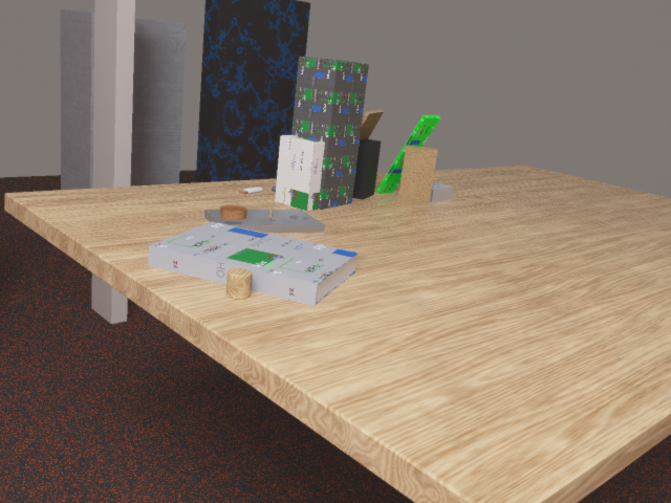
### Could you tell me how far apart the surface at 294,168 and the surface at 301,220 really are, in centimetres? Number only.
15.0

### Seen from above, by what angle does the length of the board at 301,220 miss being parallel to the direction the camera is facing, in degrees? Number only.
62

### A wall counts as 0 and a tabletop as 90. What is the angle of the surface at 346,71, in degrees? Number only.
0

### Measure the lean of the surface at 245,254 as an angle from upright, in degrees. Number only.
90

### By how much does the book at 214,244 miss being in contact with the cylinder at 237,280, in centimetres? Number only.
0.9

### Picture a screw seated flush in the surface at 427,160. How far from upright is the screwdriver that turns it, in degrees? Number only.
90

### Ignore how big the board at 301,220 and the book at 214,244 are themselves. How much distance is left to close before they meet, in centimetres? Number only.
3.4

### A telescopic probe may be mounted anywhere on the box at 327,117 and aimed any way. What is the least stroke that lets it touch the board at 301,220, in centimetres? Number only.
7.1

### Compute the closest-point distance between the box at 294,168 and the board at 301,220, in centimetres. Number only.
4.1

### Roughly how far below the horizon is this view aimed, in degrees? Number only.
16

